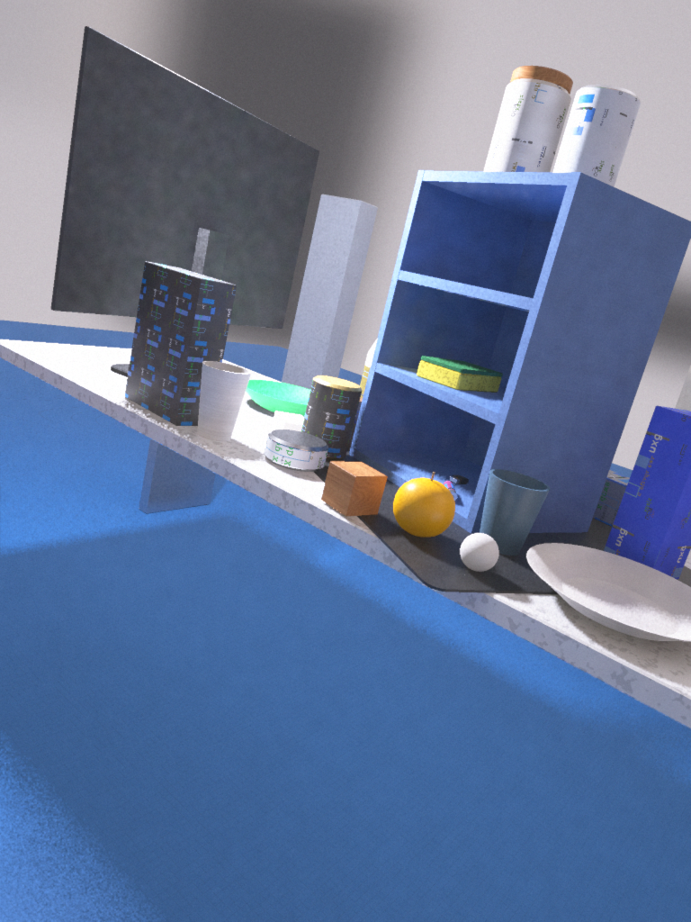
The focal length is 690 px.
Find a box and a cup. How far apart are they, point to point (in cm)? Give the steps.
Box: pixel (176, 339), depth ≈ 98.6 cm
Cup: pixel (220, 399), depth ≈ 94.7 cm
Difference across the image ≈ 11.3 cm
Depth difference = 98.6 - 94.7 = 3.9 cm
Straight-line distance = √(difference across the image² + depth difference²) = √(11.3² + 3.9²) = 12.0 cm
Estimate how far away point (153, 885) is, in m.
0.981
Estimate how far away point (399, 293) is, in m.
0.992
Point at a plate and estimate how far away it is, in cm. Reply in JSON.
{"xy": [615, 591], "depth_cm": 75.0}
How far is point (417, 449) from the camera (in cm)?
111.3
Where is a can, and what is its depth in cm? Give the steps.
Pixel: (332, 413)
Edge pixels: (306, 412), (353, 423)
Span in pixels = √((353 - 306)² + (423 - 412)²) = 48 px
Real span ≈ 6.9 cm
Depth = focal length × real span / span in pixels = 690 × 6.9 / 48 = 99.2 cm
